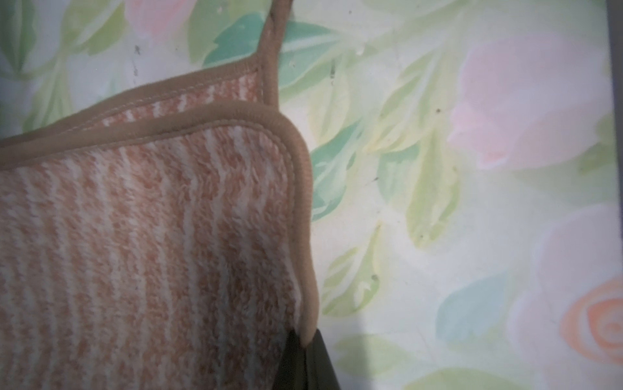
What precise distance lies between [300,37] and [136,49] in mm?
72

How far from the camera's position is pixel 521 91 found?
0.075 metres

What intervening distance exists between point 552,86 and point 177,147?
137 mm

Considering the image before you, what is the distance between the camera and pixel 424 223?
0.084m

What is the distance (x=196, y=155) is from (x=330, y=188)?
56 millimetres

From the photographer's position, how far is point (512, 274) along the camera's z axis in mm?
82

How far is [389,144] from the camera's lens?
8.3 centimetres

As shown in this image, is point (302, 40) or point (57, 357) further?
point (57, 357)

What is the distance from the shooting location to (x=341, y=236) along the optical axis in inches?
3.52

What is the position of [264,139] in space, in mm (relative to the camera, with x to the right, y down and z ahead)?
(-17, -23, 85)

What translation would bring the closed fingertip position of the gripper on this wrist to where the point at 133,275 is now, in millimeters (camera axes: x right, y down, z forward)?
(-76, -21, 0)

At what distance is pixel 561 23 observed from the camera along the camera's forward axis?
0.071 meters

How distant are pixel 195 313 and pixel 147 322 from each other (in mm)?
23

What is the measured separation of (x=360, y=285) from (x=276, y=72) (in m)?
0.087

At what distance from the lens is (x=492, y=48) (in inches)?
2.93

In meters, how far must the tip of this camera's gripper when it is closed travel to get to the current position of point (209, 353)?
0.044

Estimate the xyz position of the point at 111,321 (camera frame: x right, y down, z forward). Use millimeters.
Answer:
(-89, 50, 99)

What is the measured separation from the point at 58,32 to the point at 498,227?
20.1cm

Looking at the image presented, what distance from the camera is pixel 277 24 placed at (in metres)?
0.084

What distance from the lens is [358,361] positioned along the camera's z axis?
94mm

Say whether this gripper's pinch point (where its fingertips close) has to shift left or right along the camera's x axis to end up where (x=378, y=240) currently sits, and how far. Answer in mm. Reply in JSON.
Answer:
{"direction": "right", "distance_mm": 29}

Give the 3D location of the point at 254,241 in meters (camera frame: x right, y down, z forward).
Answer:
(-0.021, 0.015, 0.088)

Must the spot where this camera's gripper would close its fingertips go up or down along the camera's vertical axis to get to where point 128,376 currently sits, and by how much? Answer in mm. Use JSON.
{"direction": "down", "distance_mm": 26}
